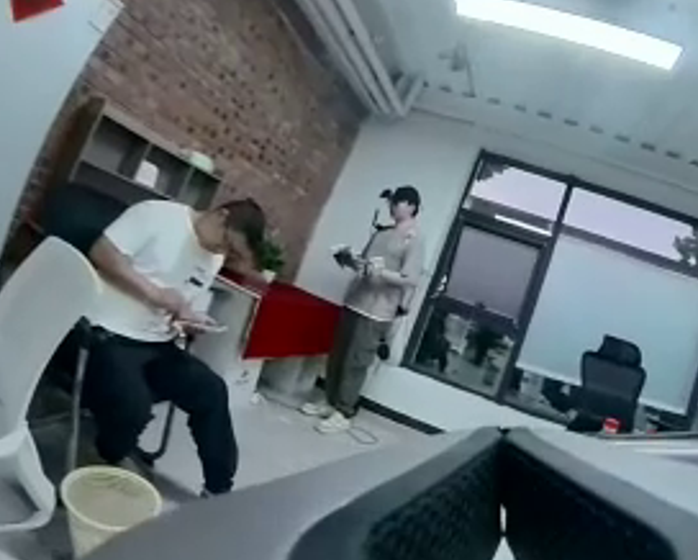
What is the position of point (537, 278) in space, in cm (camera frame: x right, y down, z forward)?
(160.6, 0.9, 309.3)

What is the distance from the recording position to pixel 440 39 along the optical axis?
259.3cm

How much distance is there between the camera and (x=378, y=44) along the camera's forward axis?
3.017m

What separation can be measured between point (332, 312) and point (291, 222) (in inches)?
32.08

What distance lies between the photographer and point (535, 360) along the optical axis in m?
3.032

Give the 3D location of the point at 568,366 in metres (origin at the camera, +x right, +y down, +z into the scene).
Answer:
(1.801, 0.781, 2.913)

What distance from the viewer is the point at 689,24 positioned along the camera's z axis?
124.6cm

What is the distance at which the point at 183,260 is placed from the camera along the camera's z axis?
146.7cm

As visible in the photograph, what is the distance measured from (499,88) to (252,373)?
2.843 metres

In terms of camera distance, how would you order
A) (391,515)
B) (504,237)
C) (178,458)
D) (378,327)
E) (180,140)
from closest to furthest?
(391,515) → (178,458) → (180,140) → (378,327) → (504,237)

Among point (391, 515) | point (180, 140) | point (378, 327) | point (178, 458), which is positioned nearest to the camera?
point (391, 515)

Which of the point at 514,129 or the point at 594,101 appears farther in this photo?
the point at 514,129

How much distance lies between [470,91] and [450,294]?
1852 millimetres

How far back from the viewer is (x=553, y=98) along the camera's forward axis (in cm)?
258.3

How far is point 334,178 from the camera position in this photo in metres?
3.606

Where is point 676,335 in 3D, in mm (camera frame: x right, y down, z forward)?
(2730, 557, 2541)

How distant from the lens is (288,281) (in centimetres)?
356.9

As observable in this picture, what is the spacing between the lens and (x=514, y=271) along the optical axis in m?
3.209

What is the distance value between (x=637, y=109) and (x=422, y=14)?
1762 millimetres

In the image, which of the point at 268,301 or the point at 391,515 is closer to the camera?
the point at 391,515

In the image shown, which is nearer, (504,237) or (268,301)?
(268,301)

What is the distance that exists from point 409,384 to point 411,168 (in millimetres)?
1925

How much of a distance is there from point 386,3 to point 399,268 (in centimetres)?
192.3
